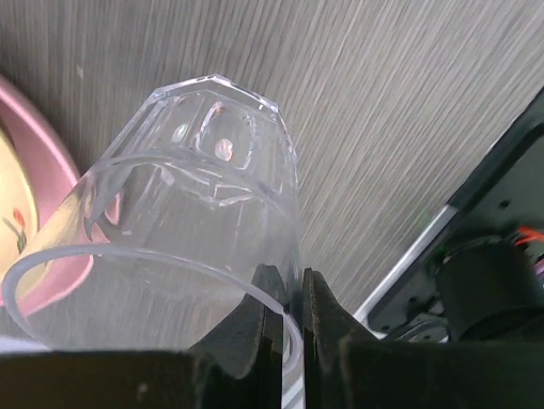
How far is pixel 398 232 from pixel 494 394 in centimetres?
25.3

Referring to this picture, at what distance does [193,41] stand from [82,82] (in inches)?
2.41

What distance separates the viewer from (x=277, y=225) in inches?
4.88

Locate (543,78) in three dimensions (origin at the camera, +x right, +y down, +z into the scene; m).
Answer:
(0.136, -0.063, 0.203)

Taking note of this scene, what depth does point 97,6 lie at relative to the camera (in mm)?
192

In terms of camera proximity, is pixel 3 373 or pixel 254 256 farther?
pixel 254 256

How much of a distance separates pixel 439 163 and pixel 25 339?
365mm

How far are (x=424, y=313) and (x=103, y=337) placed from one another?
26.5 cm

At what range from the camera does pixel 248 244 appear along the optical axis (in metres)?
0.11

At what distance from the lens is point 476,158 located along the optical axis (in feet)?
0.77

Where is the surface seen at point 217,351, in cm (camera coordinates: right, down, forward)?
(-1.0, 2.6, 7.4)

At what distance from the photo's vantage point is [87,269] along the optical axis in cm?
13.3

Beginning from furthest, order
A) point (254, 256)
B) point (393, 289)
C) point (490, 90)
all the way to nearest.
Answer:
point (393, 289)
point (490, 90)
point (254, 256)

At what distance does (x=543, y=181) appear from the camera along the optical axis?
0.24m

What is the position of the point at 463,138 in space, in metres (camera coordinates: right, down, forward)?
(0.106, -0.036, 0.227)

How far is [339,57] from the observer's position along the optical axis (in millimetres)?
201

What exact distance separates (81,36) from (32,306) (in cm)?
13.6

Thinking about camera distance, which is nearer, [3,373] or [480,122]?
[3,373]

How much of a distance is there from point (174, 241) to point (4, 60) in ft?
0.56

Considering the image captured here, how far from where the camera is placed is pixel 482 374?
3.1 cm

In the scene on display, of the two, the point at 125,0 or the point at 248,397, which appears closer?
the point at 248,397

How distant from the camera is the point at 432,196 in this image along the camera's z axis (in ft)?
0.83

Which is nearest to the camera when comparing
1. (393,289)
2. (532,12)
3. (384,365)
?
(384,365)
